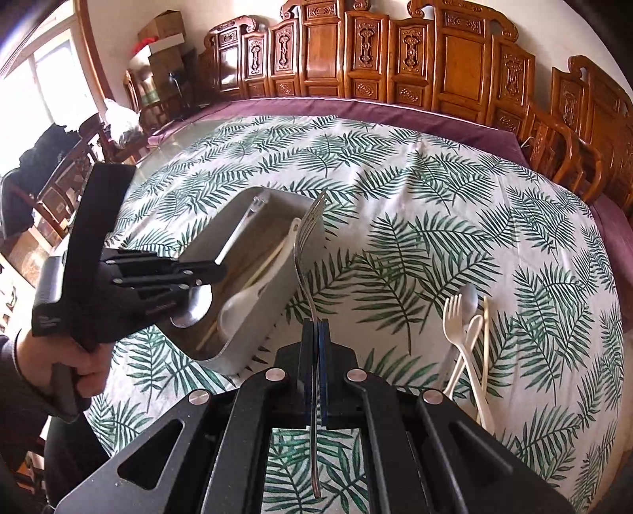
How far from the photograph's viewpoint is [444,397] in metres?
0.064

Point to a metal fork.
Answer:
(297, 256)

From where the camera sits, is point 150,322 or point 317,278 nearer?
point 150,322

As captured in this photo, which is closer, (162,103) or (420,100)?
(420,100)

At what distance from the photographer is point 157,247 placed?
0.344 metres

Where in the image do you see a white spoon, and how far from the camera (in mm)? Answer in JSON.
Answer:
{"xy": [241, 305], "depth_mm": 229}

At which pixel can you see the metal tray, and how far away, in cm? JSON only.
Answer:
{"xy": [241, 339], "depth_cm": 19.4}

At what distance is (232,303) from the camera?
0.764ft

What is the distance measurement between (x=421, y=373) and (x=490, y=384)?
79 mm

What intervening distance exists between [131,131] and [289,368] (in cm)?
200.4

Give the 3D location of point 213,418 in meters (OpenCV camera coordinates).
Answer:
(-0.033, 0.049, 0.064)

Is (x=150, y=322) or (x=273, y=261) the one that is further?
(x=273, y=261)

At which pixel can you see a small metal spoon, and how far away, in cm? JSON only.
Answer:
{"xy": [469, 297], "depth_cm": 21.7}

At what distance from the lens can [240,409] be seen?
62mm

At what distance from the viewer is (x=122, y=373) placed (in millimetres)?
218

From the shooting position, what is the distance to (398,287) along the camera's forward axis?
0.829 ft

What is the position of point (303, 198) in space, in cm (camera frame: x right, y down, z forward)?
(-1.4, -7.9, 27.4)

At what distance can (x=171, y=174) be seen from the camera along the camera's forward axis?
49.4 cm

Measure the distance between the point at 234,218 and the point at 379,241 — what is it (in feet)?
0.612

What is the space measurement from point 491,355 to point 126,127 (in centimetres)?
214.1

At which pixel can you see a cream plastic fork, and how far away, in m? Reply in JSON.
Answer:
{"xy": [451, 320], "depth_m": 0.217}

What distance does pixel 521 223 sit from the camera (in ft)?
0.932

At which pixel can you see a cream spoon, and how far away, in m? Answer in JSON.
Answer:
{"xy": [473, 328], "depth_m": 0.207}
